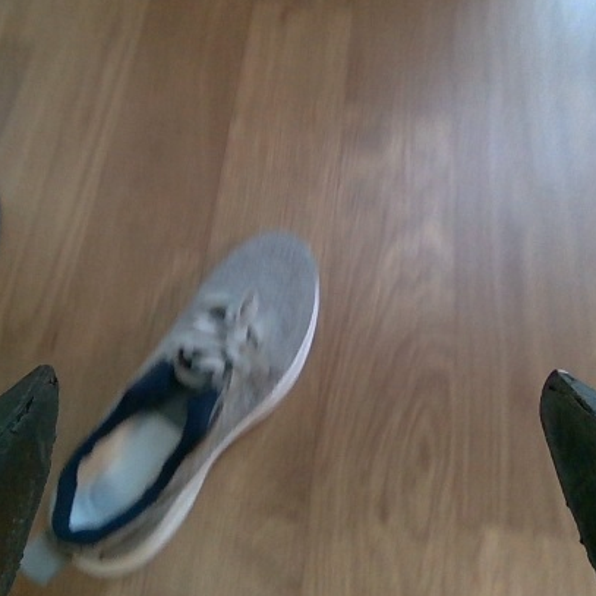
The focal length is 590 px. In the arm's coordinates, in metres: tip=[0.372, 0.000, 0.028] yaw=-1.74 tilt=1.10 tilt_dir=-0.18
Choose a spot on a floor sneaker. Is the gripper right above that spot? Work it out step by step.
Floor sneaker: at (202, 396)
Going straight down, the gripper lands at: (248, 567)
Error right in the picture ≈ -0.031 m
Error up in the picture ≈ 0.083 m
Picture right, in the arm's axes = (cos(yaw), sin(yaw)) = (cos(-1.74), sin(-1.74)) = (-0.168, -0.986)
Picture up, in the arm's axes = (-sin(yaw), cos(yaw)) = (0.986, -0.168)
Move = error right * picture right + error up * picture up = -0.031 * (-0.168, -0.986) + 0.083 * (0.986, -0.168) = (0.087, 0.017) m
New position = tip + move = (0.372, 0.000) + (0.087, 0.017) = (0.459, 0.017) m
Distance to move = sqrt(0.087^2 + 0.017^2) = 0.089 m
Lined up (within 0.02 m)? 0.089 >= 0.02, so no
